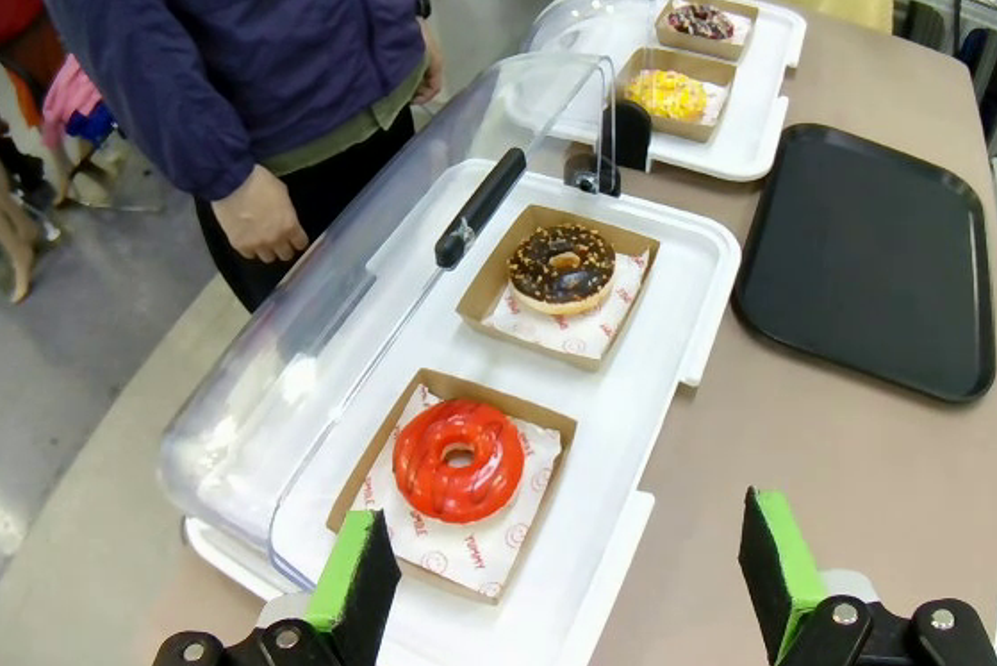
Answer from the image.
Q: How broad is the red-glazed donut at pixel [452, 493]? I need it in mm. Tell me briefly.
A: The red-glazed donut at pixel [452, 493] has a width of 89 millimeters.
